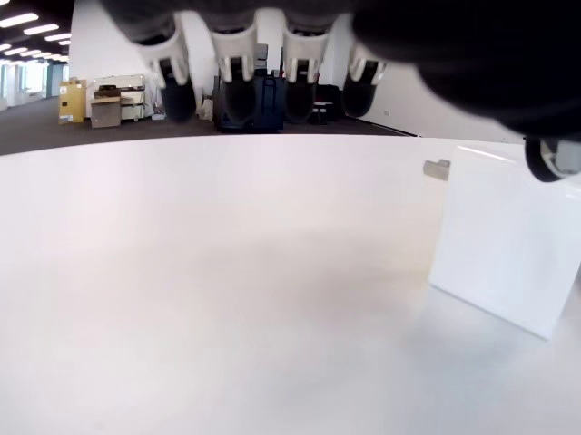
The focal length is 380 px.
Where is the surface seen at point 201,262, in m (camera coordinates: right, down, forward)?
(-0.039, 0.020, 0.163)

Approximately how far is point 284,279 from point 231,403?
2.74 inches

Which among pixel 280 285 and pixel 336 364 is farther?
pixel 280 285

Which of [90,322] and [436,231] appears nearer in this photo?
[90,322]

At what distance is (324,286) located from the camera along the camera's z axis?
149 millimetres

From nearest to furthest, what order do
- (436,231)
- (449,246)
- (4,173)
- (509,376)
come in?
(509,376)
(449,246)
(436,231)
(4,173)

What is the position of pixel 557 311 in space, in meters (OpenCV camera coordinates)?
(0.098, 0.035, 0.104)

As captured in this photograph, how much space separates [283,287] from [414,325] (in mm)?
53

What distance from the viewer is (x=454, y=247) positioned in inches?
5.40

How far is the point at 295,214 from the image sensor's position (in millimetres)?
224

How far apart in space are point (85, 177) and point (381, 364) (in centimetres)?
27.8

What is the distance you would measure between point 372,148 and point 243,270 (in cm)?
34.1

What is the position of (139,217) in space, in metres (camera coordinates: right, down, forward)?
(-0.088, 0.001, 0.207)

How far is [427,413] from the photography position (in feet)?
0.279

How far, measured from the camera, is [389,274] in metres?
0.160

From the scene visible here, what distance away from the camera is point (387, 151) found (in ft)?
1.467

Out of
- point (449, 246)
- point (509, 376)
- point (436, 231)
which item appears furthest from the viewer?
point (436, 231)

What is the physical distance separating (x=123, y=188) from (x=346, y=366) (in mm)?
214

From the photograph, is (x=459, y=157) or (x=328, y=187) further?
(x=328, y=187)

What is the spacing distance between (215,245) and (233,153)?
215 millimetres

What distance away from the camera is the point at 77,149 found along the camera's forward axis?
38.6 cm

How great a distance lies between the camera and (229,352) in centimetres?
11.0

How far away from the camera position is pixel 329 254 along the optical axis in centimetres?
17.7
